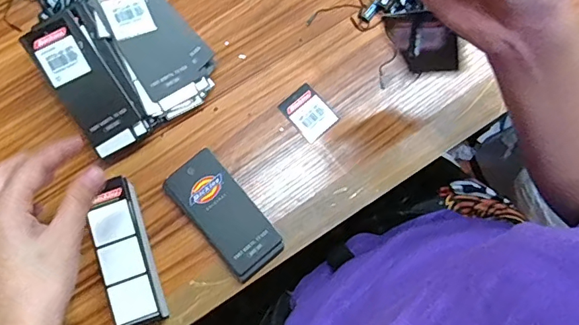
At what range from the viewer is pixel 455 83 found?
17.38 inches

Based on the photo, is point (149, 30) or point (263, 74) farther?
point (263, 74)

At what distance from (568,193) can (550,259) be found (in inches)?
4.22

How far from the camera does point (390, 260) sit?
41.5 cm

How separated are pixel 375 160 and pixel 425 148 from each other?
49 millimetres

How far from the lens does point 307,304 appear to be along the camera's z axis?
1.458ft

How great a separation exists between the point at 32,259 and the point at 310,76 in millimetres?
284

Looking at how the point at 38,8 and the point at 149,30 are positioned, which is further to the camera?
the point at 38,8

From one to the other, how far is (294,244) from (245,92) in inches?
5.99

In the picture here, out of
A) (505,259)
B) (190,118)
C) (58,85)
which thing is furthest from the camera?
(190,118)

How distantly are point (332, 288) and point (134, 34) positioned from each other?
0.946ft

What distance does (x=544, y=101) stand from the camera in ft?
0.977

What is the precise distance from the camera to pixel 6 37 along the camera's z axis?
1.529 ft

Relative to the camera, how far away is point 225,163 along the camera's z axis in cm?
43.0

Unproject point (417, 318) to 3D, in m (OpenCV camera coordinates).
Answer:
(0.081, 0.099, 0.294)

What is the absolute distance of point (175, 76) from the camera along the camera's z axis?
418mm

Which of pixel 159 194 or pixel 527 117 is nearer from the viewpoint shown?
pixel 527 117

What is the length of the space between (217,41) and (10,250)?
26.7cm

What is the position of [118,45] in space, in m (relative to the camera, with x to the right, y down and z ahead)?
(-0.149, -0.102, 0.404)

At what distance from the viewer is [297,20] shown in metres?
0.468

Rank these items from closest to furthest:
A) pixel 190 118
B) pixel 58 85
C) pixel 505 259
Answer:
pixel 505 259, pixel 58 85, pixel 190 118

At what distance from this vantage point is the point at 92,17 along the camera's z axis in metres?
0.395

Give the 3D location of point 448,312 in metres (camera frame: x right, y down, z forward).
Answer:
(0.098, 0.092, 0.286)
